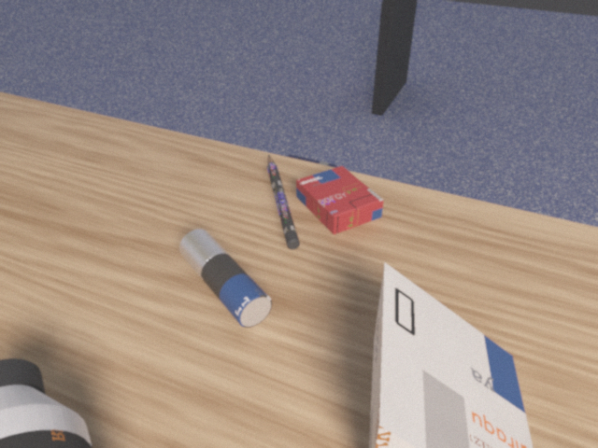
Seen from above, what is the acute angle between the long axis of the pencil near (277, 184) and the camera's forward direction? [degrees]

10°

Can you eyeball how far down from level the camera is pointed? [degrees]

38°

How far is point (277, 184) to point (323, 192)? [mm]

41 mm

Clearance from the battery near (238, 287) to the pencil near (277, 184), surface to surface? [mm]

39 mm

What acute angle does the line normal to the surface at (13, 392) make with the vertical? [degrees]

39°

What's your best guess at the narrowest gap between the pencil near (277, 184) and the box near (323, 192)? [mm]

8 mm

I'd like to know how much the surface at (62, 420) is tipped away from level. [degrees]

53°

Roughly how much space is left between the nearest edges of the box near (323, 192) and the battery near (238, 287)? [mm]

71 mm

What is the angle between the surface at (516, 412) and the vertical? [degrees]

52°

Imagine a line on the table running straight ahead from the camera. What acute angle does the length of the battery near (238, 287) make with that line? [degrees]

36°

